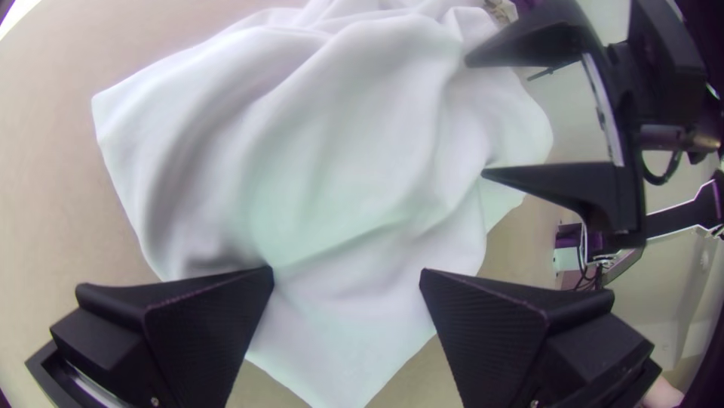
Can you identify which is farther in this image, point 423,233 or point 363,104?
point 423,233

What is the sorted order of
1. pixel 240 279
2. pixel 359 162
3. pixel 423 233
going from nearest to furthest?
pixel 240 279
pixel 359 162
pixel 423 233

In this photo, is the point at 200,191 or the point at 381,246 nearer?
the point at 200,191

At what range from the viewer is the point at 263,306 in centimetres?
9.4

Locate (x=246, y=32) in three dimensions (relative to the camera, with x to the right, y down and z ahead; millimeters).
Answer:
(-42, -76, 87)

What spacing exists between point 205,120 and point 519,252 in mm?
255

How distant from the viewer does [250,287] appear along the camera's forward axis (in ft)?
0.278

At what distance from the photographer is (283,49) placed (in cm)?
9.2

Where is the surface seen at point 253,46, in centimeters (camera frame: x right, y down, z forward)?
(-3.7, -6.6, 8.7)

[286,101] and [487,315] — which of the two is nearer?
[487,315]

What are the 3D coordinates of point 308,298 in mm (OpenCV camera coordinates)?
(-15, 37, 103)

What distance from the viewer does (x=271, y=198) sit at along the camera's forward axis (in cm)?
9.1

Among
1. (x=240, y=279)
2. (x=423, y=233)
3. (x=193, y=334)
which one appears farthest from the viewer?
(x=423, y=233)

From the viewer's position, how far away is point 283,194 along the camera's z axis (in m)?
0.092

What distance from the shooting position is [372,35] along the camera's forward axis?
0.309ft

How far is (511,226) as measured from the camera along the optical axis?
0.195 m

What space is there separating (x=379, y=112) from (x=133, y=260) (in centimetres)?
11.7

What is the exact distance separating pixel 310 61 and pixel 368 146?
41 millimetres

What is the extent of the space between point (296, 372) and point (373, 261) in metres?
0.060

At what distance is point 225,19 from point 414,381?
0.233 meters

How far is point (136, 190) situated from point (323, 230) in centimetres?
7.5

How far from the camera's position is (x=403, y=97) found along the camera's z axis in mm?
105

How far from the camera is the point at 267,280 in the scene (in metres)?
0.096
